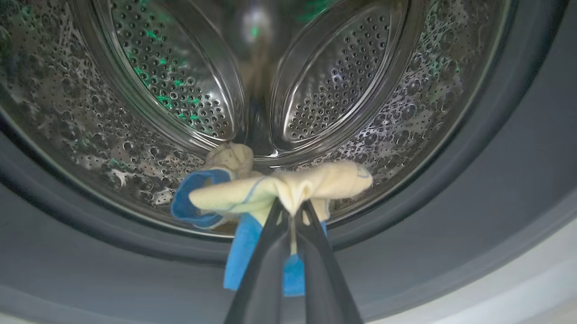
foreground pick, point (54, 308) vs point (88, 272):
point (54, 308)
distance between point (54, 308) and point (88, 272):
1.0 inches
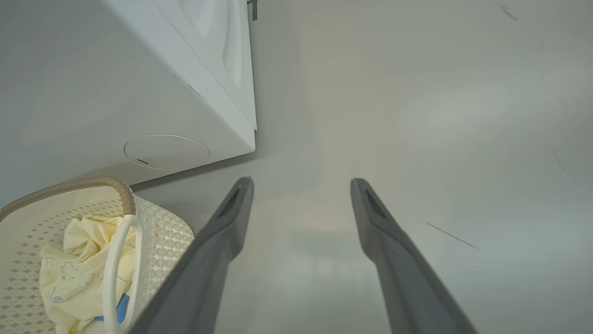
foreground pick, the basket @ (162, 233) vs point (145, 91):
point (145, 91)
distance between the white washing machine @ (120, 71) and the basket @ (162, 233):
7.5 inches
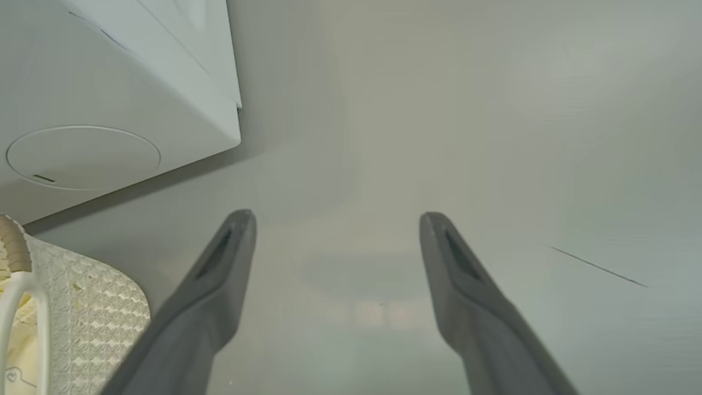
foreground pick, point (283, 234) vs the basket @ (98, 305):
the basket @ (98, 305)
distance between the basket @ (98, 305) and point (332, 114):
9.8 inches
